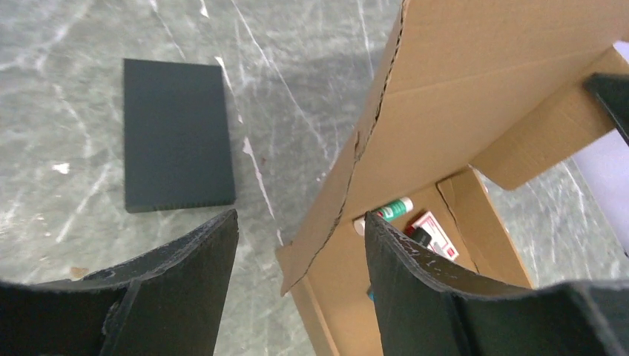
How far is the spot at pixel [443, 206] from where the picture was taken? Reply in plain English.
Estimated at 44.7 cm.
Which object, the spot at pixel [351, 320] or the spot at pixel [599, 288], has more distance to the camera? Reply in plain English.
That would be the spot at pixel [351, 320].
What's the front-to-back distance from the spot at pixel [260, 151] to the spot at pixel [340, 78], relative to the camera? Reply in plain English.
By about 8.1 cm.
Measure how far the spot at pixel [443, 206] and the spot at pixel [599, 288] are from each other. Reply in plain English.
roughly 44.2 cm
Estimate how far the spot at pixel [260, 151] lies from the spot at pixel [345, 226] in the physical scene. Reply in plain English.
It's about 13.3 cm.
